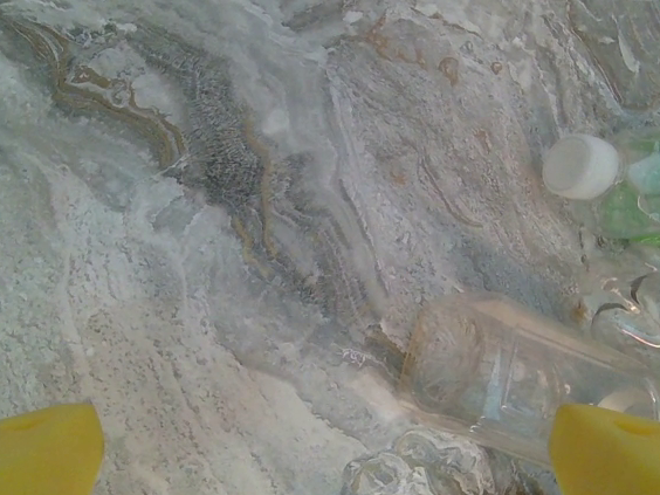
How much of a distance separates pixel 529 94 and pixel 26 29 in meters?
0.259

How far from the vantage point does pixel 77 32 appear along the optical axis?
0.604 ft

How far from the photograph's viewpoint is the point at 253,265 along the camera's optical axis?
19.7 centimetres

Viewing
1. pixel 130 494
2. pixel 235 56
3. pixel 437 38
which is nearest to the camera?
pixel 130 494

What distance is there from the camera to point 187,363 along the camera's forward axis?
0.180 metres

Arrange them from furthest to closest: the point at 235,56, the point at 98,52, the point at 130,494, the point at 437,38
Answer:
the point at 437,38, the point at 235,56, the point at 98,52, the point at 130,494

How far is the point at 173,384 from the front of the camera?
0.177 metres

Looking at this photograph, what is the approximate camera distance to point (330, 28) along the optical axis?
0.231 metres

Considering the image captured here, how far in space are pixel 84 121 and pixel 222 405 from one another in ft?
0.415

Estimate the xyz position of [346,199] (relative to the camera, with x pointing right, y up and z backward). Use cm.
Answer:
(0.8, 2.3, -21.9)

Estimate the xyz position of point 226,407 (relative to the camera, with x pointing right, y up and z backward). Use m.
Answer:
(-0.042, -0.065, -0.184)

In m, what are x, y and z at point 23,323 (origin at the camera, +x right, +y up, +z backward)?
(-0.111, -0.027, -0.161)

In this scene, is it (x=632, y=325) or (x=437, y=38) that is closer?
(x=632, y=325)

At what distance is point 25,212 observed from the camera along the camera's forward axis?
16.7cm

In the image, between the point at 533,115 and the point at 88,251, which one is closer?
the point at 88,251

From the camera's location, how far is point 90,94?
18.2cm

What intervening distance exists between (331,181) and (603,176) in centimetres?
13.5

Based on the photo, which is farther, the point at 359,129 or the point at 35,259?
the point at 359,129

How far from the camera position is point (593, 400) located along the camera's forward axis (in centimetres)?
18.8

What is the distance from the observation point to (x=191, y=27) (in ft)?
0.666

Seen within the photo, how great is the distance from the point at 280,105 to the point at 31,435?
0.173 m

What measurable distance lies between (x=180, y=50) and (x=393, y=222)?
12.4cm

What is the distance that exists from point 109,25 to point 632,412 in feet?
0.907
